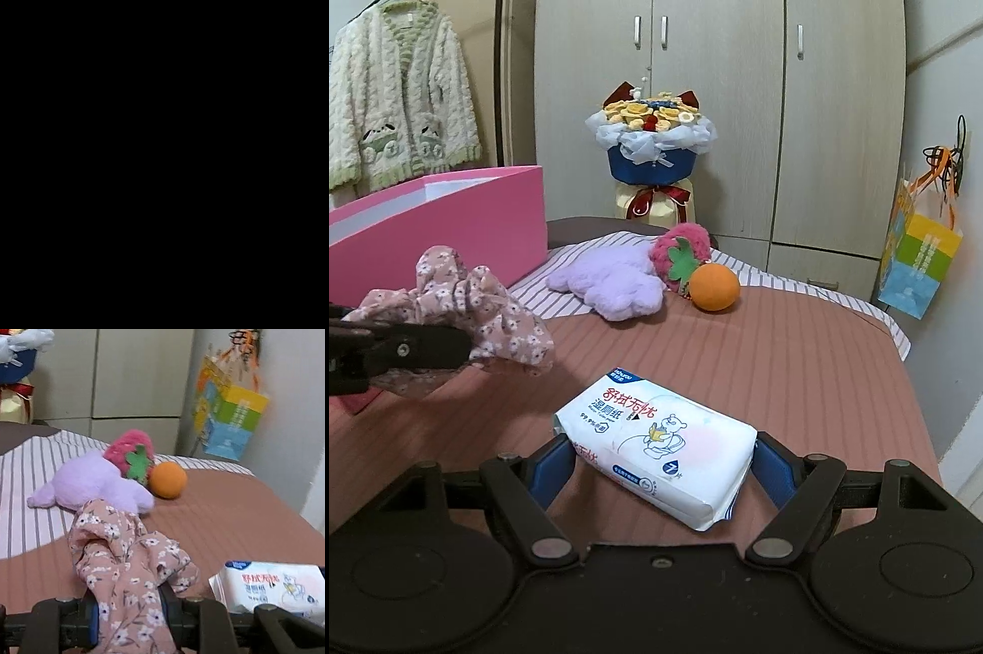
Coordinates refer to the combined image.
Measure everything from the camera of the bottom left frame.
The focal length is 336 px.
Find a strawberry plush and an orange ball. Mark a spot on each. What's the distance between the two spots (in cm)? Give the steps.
Strawberry plush: at (129, 454), depth ~ 36.4 cm
Orange ball: at (169, 481), depth ~ 36.0 cm
Offset in the image plane ~ 5.1 cm
Depth offset = 36.4 - 36.0 = 0.4 cm
Total distance = sqrt(offset in the image plane**2 + depth offset**2) = sqrt(5.1**2 + 0.4**2) = 5.1 cm
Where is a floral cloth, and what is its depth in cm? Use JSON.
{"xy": [123, 570], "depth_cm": 12.6}
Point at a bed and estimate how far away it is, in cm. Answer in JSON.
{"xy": [235, 517], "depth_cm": 36.0}
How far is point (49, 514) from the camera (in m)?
0.320
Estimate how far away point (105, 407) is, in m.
1.100
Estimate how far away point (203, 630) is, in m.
0.083
